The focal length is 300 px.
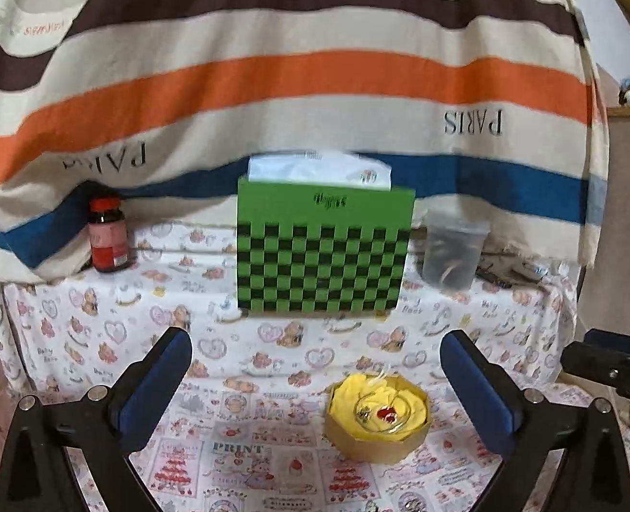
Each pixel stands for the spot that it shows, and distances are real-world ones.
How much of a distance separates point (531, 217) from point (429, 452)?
306 mm

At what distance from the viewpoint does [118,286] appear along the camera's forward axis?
0.303 metres

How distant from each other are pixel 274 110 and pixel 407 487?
0.479m

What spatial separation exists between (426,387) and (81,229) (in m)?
0.532

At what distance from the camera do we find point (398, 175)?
390 mm

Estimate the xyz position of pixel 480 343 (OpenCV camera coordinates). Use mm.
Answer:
(252, 135, 389)

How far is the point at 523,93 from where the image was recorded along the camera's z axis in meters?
0.264

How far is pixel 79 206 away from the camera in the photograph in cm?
28.9

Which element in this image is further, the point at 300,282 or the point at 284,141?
the point at 284,141

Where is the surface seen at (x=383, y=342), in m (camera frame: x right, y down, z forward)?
(0.086, 0.109, 0.357)

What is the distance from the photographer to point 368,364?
366 mm

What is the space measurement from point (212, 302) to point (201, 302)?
13mm

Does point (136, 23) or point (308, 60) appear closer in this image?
point (136, 23)

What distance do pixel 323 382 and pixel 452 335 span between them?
302mm

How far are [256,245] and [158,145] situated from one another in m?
0.176

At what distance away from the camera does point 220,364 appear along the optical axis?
0.336 metres

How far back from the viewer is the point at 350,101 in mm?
346

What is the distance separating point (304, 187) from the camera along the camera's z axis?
263 mm

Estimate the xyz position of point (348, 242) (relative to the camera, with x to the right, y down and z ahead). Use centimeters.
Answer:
(3.3, -1.3, 28.7)

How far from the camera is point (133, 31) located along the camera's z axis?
0.643 ft

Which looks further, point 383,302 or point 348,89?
point 348,89
